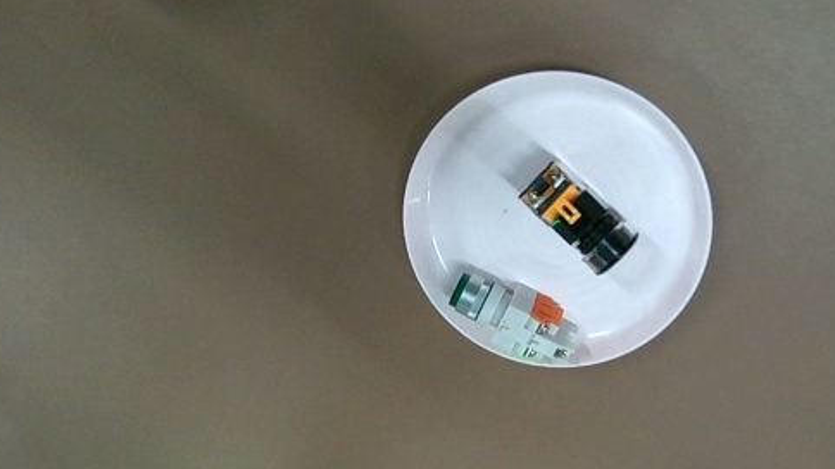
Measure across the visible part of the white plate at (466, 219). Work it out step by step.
Real size ~ 18.4 cm
Edges: (404, 198), (709, 236)
Size in pixels = sqrt((709 - 404)**2 + (236 - 198)**2) = 307 px
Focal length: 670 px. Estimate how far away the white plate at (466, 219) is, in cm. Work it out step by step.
Distance from the camera = focal length * real size / size in pixels = 670 * 18.4 / 307 = 40.2 cm
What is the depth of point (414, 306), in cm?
45.2
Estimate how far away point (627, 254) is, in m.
0.41
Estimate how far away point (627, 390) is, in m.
0.45
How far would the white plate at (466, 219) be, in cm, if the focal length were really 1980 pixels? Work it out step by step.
Distance from the camera = focal length * real size / size in pixels = 1980 * 18.4 / 307 = 118.7 cm
